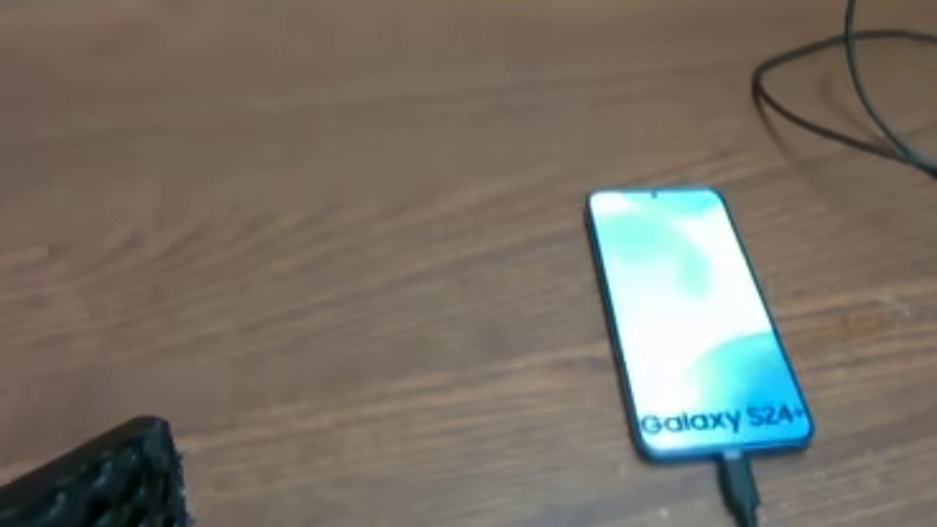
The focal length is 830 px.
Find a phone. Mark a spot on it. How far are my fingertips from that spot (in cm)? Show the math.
Where the fingertips would meet: at (574, 462), depth ≈ 9.5 cm
Phone: at (709, 375), depth ≈ 35.9 cm
Forward = object depth − fingertip depth = 35.9 − 9.5 = 26.4 cm
Right of the fingertips ≈ 5.6 cm
Down from the fingertips ≈ 5.5 cm
Total distance = √(forward² + right² + down²) = √(26.4² + 5.6² + 5.5²) = 27.5 cm
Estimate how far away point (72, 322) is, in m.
0.358
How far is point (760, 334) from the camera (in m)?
0.379
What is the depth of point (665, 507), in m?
0.318
